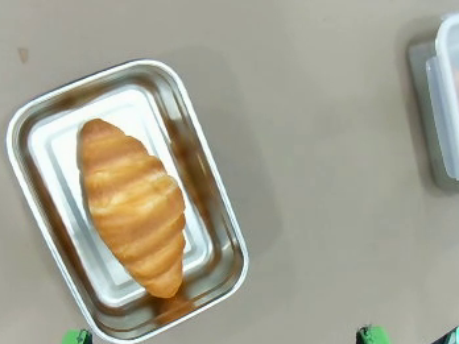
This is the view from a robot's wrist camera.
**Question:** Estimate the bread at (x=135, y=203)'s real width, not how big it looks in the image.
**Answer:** 66 mm or so.

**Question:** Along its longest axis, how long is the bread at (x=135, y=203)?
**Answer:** I'd guess 129 mm.

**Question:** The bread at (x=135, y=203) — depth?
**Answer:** 328 mm or so.

